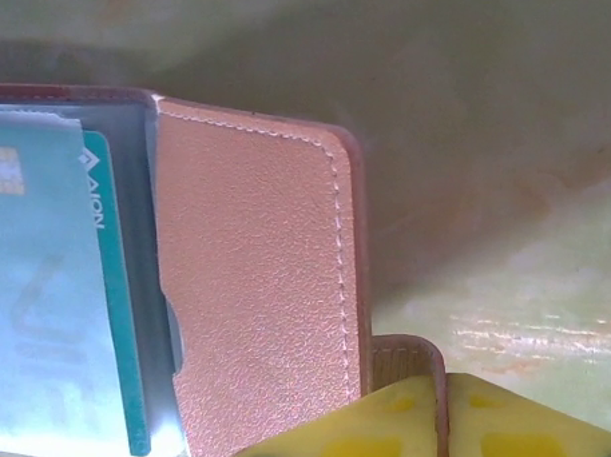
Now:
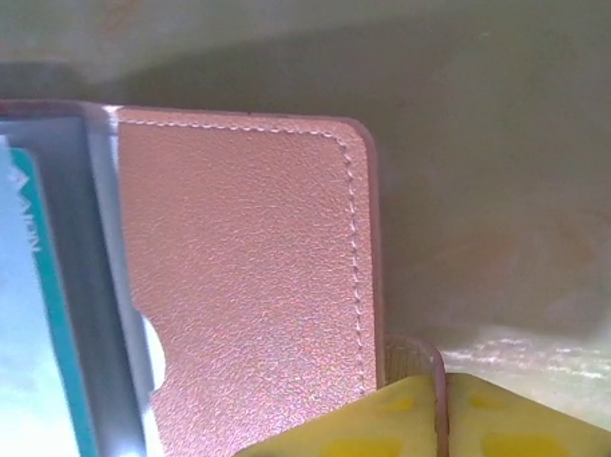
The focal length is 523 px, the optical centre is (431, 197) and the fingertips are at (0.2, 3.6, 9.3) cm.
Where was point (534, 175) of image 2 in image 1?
[491, 140]
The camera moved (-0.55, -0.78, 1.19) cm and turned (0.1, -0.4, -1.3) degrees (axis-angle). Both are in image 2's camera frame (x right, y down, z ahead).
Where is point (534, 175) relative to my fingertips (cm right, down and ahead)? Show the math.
In image 1: (491, 140)
Lens distortion: small
Corrected for the turn = (491, 140) rotated by (-0.1, 0.4, 1.3) degrees = (496, 142)
Parallax in x = 496 - 534 = -38 px
Pixels from centre = 496 - 431 = 65 px
Depth = (focal length * move right - pixels from centre * move ahead) / parallax = (523 * (-0.55) - 65 * 1.19) / (-38) = (-287.65 - 77.35) / (-38) = -365 / (-38) = 9.6 cm
Right of the camera = (x - centre x) * depth / focal length = (534 - 431) * 9.6 / 523 = 1.9 cm
Down from the camera = (y - centre y) * depth / focal length = (175 - 197) * 9.6 / 523 = -0.4 cm
Offset = (right, down, depth) - fingertips = (1.9, -0.4, 9.6) - (0.2, 3.6, 9.3) = (1.7, -4.0, 0.3) cm
Between the fingers? no
